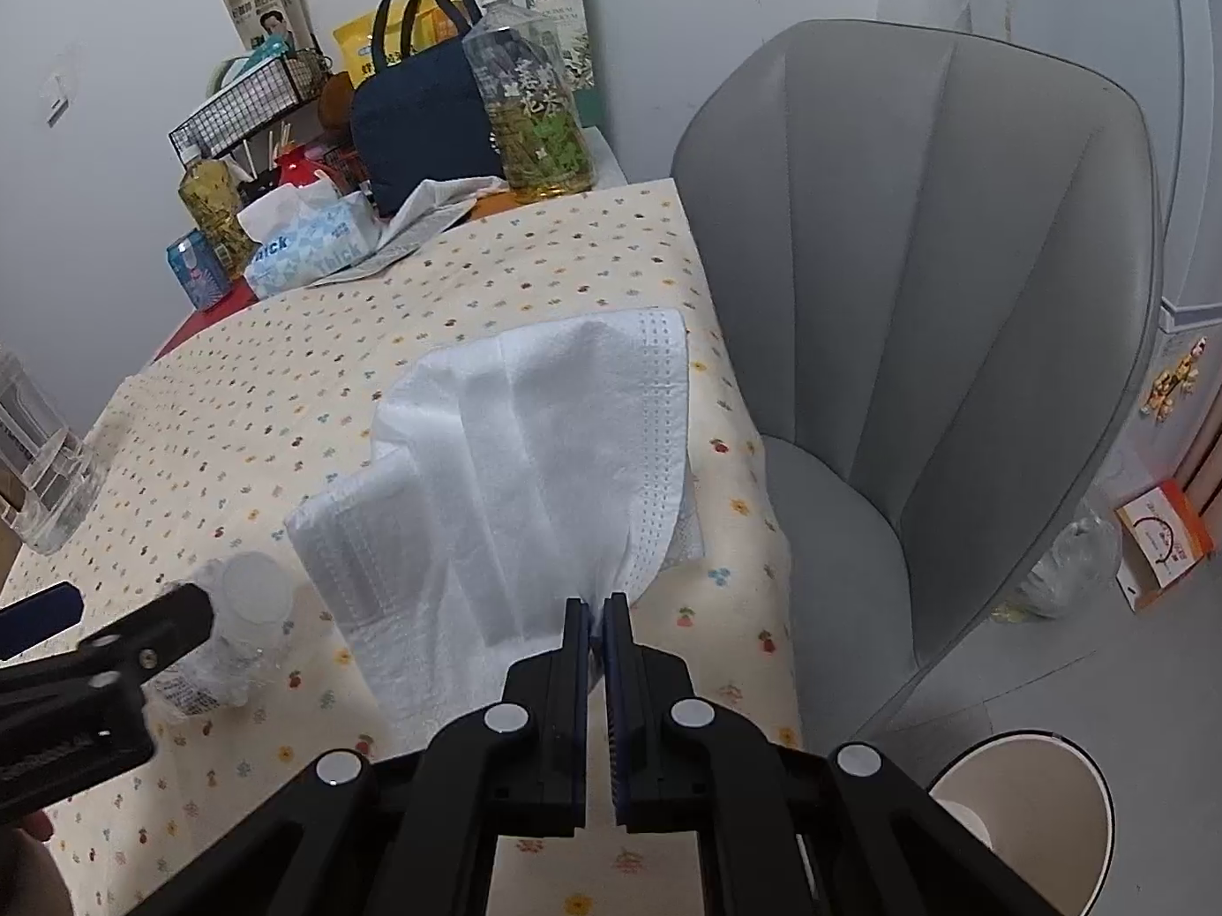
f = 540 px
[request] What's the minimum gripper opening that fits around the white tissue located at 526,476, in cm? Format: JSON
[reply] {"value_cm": 6.6}
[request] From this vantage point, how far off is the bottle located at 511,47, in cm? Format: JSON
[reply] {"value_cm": 36.6}
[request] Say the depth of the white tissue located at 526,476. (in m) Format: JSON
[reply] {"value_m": 0.119}
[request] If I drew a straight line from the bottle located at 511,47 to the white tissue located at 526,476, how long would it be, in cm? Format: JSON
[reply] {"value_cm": 45.1}
